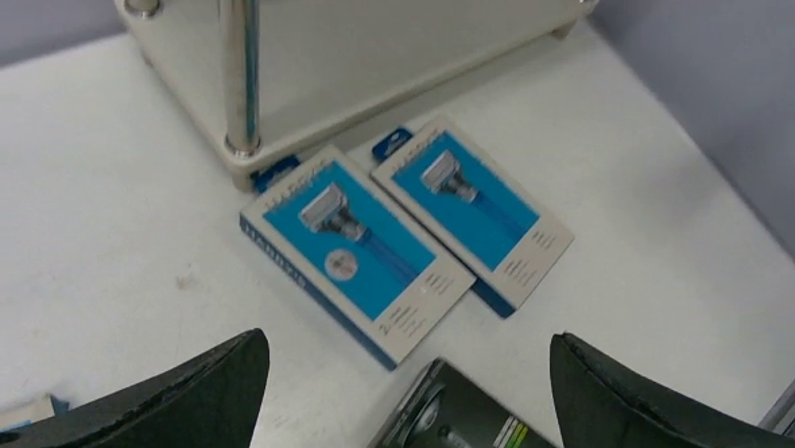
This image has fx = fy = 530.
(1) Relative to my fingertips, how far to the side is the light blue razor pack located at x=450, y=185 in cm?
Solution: Close to 2.2 cm to the right.
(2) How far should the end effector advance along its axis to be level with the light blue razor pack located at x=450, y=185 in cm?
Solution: 32.1 cm or so.
